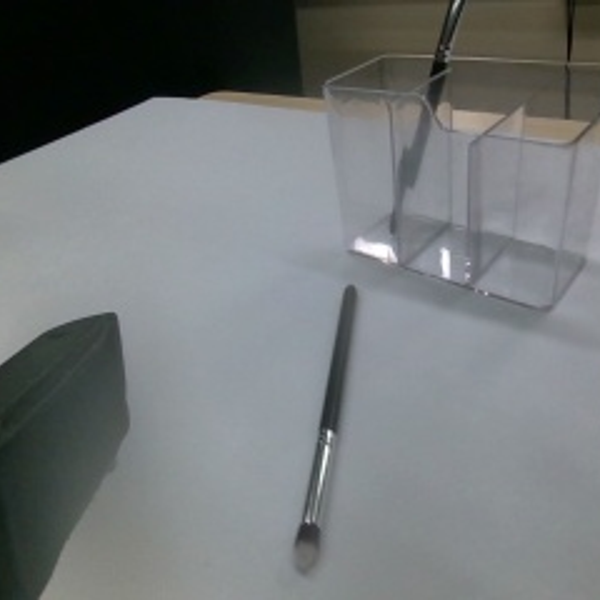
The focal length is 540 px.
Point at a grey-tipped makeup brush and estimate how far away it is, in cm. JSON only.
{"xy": [308, 531], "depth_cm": 18.2}
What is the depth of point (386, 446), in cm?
21.3
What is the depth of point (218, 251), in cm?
35.4
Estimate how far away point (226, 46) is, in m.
1.195
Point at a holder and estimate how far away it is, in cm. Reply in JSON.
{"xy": [471, 143], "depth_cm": 23.6}
